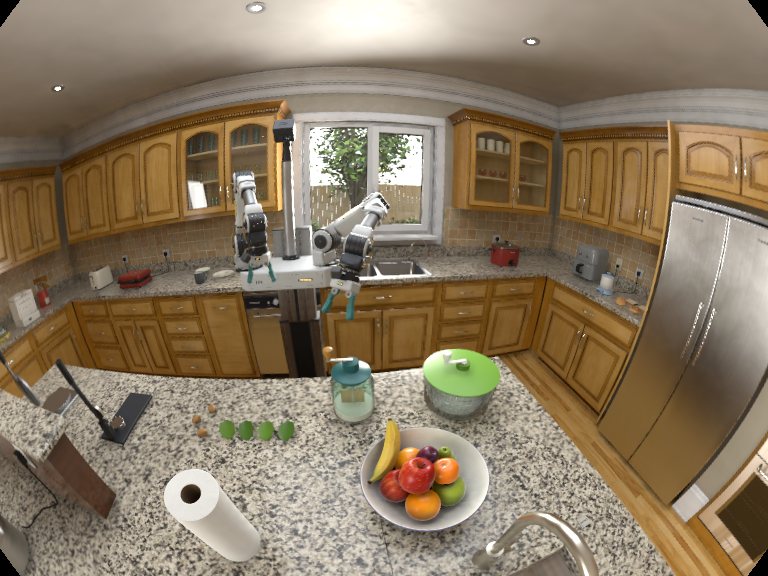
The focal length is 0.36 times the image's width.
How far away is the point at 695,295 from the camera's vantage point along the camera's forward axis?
2.747ft

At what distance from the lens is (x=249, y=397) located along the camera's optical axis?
84.3cm

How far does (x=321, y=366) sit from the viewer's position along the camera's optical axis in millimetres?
1562

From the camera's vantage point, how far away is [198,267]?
7.612ft

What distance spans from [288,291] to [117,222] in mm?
2119

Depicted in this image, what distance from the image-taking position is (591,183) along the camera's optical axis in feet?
6.287

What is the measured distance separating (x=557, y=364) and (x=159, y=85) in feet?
14.420

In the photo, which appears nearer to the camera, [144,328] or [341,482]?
[341,482]

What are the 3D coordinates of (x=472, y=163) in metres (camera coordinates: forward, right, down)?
(2.154, 0.759, -1.067)

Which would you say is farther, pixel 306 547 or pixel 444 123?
pixel 444 123

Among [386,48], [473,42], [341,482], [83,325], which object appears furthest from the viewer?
[83,325]

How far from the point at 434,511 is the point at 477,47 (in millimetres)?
2459

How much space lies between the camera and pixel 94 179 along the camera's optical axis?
1490mm

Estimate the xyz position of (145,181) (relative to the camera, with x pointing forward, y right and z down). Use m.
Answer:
(1.676, -2.069, -0.924)

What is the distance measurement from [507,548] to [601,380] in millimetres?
1961

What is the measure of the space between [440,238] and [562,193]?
4.517 feet

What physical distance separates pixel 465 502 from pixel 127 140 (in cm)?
320.0

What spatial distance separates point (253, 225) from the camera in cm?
80.0

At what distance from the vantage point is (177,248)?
2.218 m

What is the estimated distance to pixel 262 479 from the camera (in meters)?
0.552

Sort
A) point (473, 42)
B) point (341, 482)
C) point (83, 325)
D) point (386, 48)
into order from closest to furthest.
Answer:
point (341, 482) → point (473, 42) → point (386, 48) → point (83, 325)

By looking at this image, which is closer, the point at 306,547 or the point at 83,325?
the point at 306,547

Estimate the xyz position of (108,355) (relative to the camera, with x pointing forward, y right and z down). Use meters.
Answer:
(1.802, -2.812, 0.689)
